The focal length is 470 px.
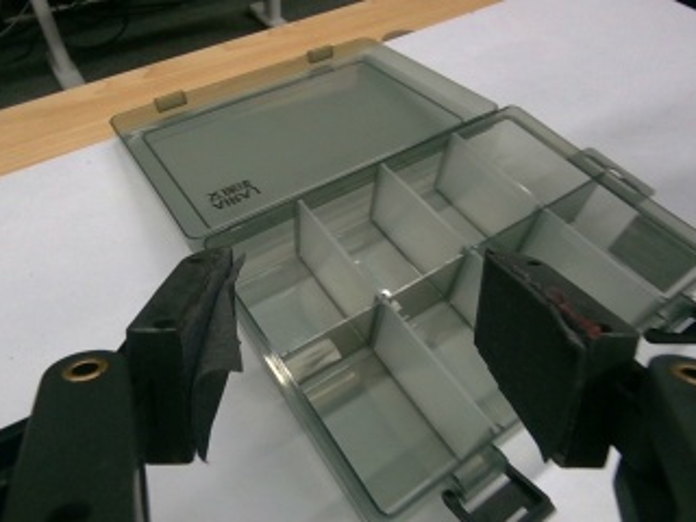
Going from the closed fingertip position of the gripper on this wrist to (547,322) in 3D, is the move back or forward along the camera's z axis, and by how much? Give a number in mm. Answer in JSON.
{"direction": "back", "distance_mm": 35}

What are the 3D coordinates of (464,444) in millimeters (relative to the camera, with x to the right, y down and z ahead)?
(45, 71, 187)

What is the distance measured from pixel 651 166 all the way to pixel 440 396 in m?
0.243

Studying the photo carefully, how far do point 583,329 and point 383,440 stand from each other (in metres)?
0.143

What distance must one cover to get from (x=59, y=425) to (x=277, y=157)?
251 mm

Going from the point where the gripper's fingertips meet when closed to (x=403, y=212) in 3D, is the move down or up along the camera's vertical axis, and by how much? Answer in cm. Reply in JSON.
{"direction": "up", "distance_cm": 3.2}

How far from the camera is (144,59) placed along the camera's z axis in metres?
1.538

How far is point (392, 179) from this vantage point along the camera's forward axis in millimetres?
236

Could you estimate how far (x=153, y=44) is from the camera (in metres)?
1.597

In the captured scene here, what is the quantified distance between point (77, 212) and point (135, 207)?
3.2cm

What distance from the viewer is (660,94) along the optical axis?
0.377 m

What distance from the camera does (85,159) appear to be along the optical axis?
0.278 meters

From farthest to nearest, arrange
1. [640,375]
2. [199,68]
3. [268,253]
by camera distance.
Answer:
1. [199,68]
2. [268,253]
3. [640,375]

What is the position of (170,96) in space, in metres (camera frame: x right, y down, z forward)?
(-0.121, -0.112, 0.313)

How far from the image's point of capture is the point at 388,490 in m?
0.187

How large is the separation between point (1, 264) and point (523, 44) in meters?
0.413

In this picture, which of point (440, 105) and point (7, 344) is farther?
point (440, 105)

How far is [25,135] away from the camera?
315 millimetres

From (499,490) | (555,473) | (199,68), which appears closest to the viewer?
(499,490)

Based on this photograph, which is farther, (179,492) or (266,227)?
(266,227)

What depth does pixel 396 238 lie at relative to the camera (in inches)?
10.05

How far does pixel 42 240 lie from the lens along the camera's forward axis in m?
0.240

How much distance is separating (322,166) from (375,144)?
41 mm

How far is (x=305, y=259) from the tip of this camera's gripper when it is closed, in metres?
0.131

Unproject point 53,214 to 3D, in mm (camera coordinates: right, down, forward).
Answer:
(-165, -26, 251)

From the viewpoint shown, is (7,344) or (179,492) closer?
(179,492)

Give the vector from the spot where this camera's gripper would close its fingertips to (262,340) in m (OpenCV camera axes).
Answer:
(-0.034, 0.023, 0.065)
